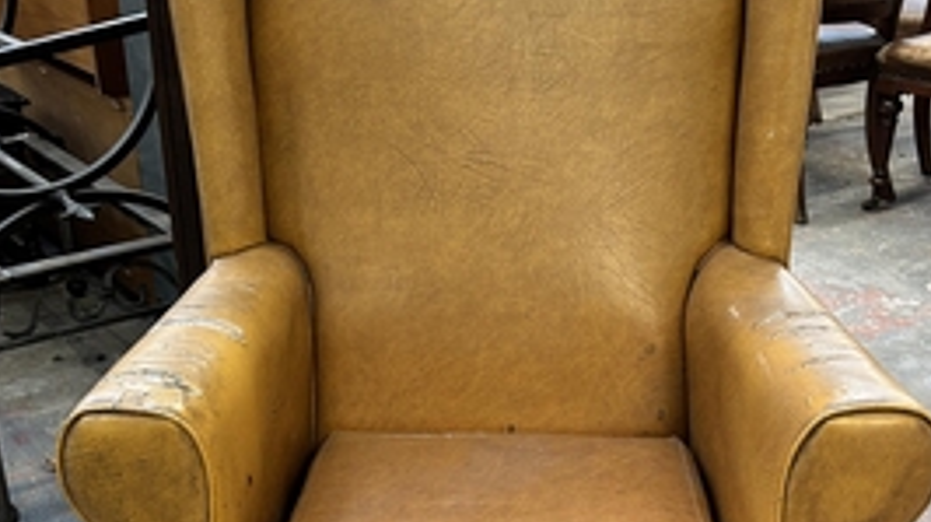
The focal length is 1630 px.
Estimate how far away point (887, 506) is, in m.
1.376
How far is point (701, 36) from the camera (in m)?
1.731
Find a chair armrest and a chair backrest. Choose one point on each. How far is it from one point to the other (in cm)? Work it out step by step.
Chair armrest: at (197, 485), depth ≈ 137.6 cm
Chair backrest: at (495, 99), depth ≈ 174.8 cm
Offset across the image ≈ 46.7 cm
Depth offset = 174.8 − 137.6 = 37.2 cm
Distance = √(offset across the image² + depth offset²) = √(46.7² + 37.2²) = 59.7 cm
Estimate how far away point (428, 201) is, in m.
1.766
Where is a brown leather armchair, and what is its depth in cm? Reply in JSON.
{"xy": [491, 352], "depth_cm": 179.2}
